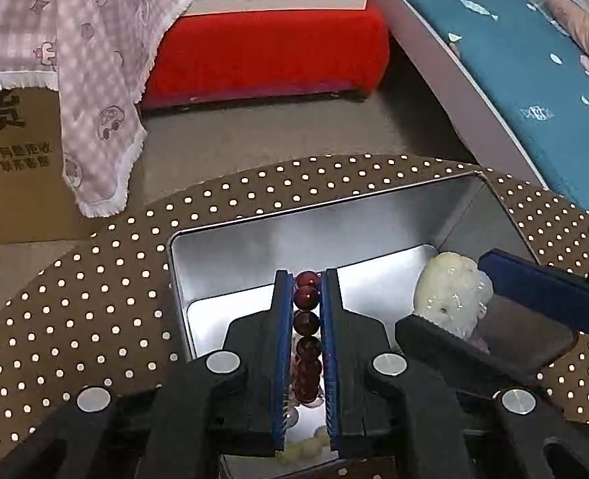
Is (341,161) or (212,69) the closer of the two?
(341,161)

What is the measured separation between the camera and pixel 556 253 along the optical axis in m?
0.244

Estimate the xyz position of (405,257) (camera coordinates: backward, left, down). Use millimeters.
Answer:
(-231, -62, 11)

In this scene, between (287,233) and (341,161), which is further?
(341,161)

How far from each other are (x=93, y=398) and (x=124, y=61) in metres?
0.741

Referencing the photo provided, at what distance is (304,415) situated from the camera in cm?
18.0

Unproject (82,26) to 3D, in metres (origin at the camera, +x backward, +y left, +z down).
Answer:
(-0.466, 0.296, -0.279)

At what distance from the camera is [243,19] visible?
3.252 feet

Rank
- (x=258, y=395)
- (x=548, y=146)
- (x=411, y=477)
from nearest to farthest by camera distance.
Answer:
(x=411, y=477) → (x=258, y=395) → (x=548, y=146)

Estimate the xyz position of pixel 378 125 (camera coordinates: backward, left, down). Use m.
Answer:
(-1.321, -0.277, -0.372)

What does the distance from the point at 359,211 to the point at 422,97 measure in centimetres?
141.7

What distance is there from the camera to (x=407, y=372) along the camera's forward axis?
0.263 ft

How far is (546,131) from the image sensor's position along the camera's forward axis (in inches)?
30.07

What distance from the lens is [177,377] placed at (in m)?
0.080

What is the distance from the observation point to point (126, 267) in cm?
21.2

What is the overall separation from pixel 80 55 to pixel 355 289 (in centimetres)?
50.2

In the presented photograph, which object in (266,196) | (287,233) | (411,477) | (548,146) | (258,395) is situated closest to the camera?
(411,477)

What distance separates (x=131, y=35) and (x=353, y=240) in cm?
67.8

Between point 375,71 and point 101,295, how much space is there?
4.085 feet

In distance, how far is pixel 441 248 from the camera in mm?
229

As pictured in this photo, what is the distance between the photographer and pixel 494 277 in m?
0.150

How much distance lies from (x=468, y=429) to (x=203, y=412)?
0.162 feet
